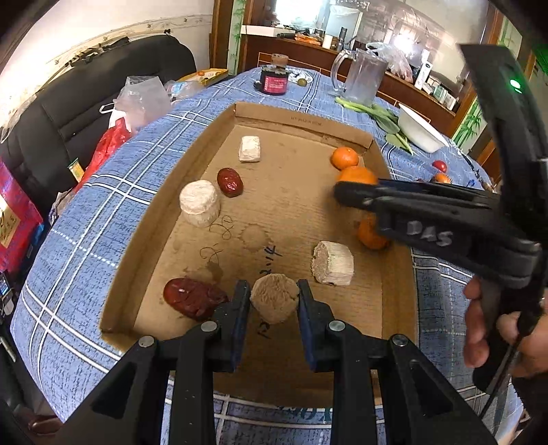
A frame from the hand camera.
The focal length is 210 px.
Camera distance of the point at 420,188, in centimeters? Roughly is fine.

13

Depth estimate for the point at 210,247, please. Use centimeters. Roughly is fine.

17

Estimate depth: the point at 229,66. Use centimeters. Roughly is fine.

114

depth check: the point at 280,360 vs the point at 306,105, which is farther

point at 306,105

